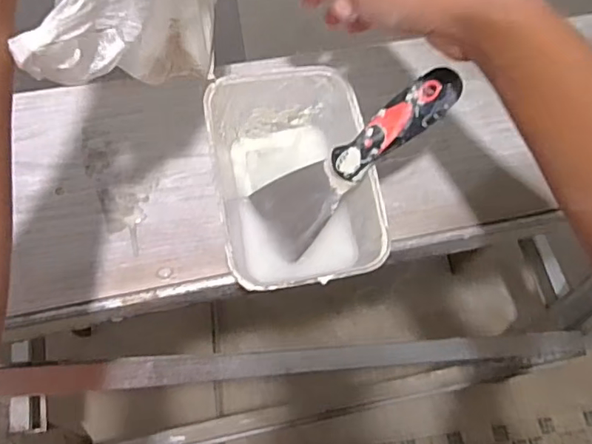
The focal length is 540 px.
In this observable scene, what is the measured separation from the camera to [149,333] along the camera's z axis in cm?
141.5

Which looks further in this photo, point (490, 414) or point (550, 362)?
point (490, 414)

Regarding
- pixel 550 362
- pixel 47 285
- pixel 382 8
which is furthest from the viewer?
pixel 550 362

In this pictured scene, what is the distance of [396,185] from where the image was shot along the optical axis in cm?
49.1

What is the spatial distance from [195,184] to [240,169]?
0.04 meters

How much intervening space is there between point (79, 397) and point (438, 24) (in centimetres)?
137.9

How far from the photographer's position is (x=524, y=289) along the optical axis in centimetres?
154.8

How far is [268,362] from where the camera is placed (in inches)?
25.42

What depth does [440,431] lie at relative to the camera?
143.2 cm

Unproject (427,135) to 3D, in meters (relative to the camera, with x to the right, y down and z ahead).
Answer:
(0.123, -0.082, 0.510)

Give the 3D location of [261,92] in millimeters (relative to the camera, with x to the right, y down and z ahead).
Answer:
(-28, -107, 448)

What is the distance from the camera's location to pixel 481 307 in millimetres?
1572

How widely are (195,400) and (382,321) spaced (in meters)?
0.56

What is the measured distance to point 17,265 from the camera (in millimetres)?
442

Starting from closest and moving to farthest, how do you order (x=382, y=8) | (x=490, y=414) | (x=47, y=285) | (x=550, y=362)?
1. (x=382, y=8)
2. (x=47, y=285)
3. (x=550, y=362)
4. (x=490, y=414)

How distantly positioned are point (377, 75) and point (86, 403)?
122.2 centimetres

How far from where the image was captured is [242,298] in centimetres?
149.1

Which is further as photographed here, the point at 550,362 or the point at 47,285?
the point at 550,362

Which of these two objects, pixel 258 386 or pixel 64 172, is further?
pixel 258 386

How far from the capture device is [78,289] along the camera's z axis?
43.4 centimetres

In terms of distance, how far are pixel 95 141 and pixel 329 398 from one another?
111.2cm

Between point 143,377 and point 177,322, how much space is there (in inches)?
35.89

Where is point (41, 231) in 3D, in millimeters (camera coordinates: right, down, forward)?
(-211, 8, 451)
